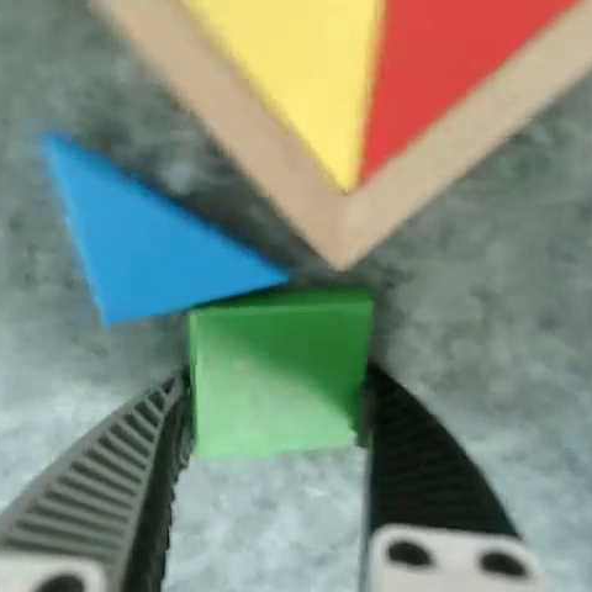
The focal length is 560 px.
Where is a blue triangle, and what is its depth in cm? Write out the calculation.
Position in the image: (146, 252)
Edge pixels: (102, 313), (170, 201)
Size in the image = sqrt((170 - 102)^2 + (313 - 201)^2) = 131 px
Physical size ≈ 2.4 cm
Depth = focal length * physical size / size in the image = 560 * 2.4 / 131 = 10.3 cm
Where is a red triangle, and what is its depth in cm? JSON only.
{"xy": [454, 62], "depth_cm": 8.7}
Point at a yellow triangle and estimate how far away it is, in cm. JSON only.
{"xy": [306, 62], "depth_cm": 8.5}
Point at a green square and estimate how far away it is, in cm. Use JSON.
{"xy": [275, 370], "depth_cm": 10.6}
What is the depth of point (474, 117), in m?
0.09
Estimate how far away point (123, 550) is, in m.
0.08
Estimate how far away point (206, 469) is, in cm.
13.0
